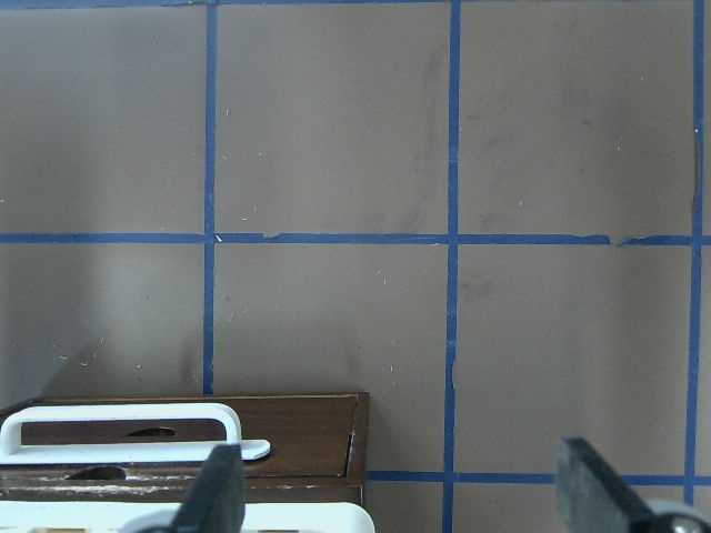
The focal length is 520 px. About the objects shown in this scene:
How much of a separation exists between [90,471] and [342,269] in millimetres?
273

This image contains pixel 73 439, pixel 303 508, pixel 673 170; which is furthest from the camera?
pixel 673 170

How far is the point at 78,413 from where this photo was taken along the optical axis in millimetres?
390

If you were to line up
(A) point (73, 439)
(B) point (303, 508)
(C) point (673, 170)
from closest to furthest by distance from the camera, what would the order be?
(B) point (303, 508) → (A) point (73, 439) → (C) point (673, 170)

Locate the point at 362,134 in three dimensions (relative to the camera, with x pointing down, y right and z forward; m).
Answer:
(-0.132, 0.006, 0.511)

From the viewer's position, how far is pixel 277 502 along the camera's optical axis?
30.7cm

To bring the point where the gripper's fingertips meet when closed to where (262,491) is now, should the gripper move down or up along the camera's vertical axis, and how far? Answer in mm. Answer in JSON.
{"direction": "down", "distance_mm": 76}

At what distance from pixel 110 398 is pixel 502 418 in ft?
1.299

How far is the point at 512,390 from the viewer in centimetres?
51.3

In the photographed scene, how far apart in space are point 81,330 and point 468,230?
404 mm

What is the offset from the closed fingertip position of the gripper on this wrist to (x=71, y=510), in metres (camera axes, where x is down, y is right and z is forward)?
(0.087, -0.183, 0.147)

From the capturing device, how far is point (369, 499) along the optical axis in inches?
20.47

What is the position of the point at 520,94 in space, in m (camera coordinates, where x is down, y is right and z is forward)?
(-0.170, 0.160, 0.505)

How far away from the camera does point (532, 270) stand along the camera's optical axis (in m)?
0.509

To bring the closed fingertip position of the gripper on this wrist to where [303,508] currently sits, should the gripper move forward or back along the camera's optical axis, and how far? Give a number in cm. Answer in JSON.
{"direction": "forward", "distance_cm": 14.3}

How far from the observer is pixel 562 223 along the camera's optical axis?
0.507 m

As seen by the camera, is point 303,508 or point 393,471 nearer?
point 303,508

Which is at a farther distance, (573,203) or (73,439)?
(573,203)

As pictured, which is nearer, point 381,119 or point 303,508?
point 303,508

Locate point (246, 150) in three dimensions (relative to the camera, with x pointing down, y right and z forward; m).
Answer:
(-0.118, -0.110, 0.515)

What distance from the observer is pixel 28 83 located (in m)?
0.521

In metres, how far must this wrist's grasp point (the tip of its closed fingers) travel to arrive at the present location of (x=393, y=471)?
0.388

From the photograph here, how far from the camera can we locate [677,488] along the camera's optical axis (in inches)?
20.08

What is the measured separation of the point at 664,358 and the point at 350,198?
0.348 meters

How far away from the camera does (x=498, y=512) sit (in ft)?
1.695

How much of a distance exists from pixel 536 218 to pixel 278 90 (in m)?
0.284

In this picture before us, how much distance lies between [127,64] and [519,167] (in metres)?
0.404
